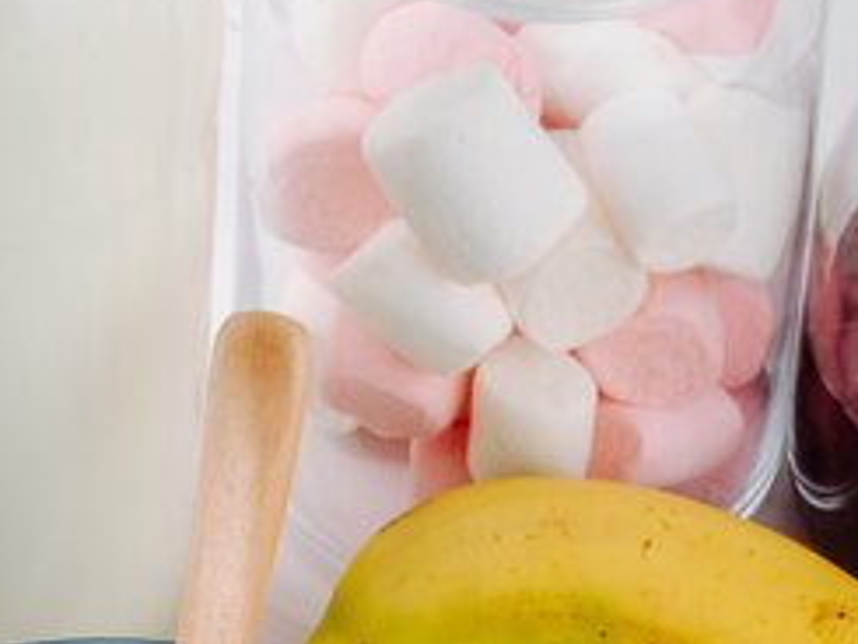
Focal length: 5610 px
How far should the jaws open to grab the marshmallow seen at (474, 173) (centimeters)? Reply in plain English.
Looks like 2.5 centimeters.
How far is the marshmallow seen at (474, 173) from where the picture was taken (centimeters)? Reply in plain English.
The camera is 85.8 centimeters from the marshmallow seen at (474, 173).
